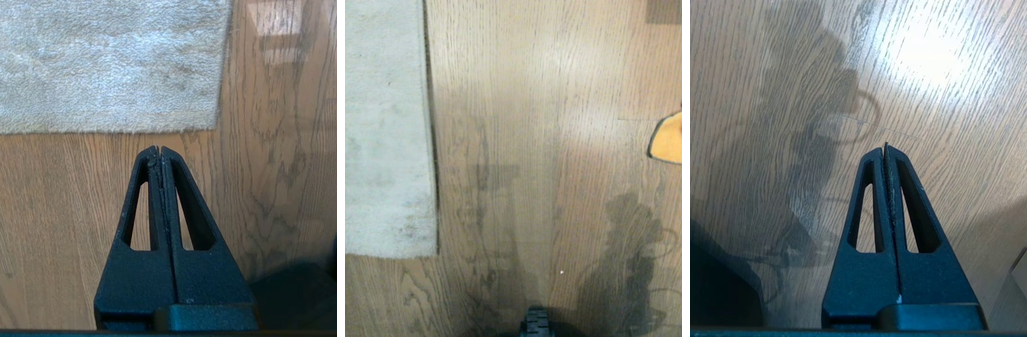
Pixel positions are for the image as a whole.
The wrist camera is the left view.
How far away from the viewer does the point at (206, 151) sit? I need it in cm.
In this image, the depth of the point at (206, 151) is roughly 47.9 cm.
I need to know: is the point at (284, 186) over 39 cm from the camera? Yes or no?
yes
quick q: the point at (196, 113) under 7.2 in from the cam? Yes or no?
no
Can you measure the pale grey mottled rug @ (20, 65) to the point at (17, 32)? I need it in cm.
The vector from the pale grey mottled rug @ (20, 65) to the point at (17, 32) has a length of 4.2 cm.
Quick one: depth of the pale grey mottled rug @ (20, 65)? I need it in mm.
The z-distance from the camera to the pale grey mottled rug @ (20, 65) is 400 mm.
